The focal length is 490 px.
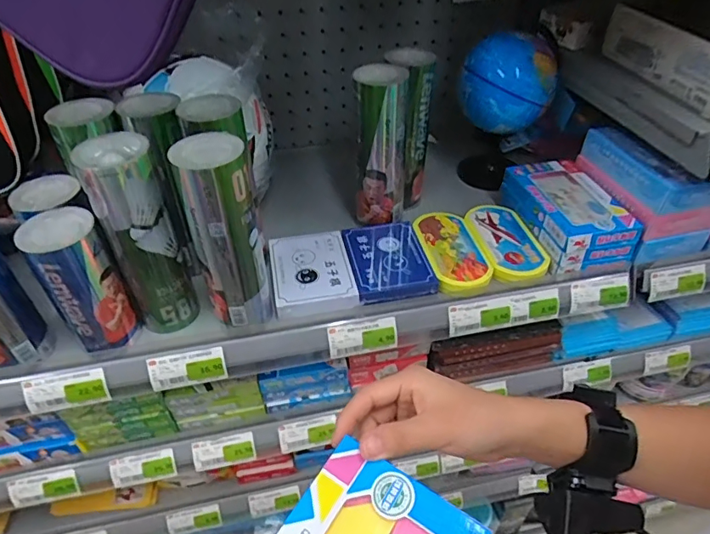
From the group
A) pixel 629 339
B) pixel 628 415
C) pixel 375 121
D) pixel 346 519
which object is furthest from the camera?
pixel 629 339

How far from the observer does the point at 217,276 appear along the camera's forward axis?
0.488m

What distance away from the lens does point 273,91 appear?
769 millimetres

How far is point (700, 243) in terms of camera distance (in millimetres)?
619

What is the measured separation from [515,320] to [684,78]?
1.050ft

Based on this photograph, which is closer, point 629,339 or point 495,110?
point 495,110

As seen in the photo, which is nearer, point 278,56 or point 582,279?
point 582,279

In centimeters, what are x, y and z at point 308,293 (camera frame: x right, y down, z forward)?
(-5.4, 3.1, 56.2)

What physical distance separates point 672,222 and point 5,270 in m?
0.734

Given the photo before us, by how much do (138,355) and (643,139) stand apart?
2.088ft

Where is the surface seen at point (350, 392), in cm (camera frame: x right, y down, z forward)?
(-0.6, 17.3, 67.1)

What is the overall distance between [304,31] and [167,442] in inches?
23.95

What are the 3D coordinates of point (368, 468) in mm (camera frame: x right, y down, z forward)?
(8, 123, 296)

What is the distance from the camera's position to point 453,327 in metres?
0.589

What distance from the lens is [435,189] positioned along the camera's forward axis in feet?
2.689

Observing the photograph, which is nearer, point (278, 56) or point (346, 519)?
point (346, 519)

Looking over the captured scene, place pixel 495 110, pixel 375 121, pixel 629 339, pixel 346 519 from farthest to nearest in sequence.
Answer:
pixel 629 339 > pixel 495 110 > pixel 375 121 > pixel 346 519

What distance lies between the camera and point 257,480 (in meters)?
0.779

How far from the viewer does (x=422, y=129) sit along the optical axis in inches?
25.50

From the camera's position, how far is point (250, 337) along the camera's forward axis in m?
0.545

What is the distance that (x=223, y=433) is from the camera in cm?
65.8

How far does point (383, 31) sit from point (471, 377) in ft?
1.761

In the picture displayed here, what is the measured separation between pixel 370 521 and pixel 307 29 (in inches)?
26.06
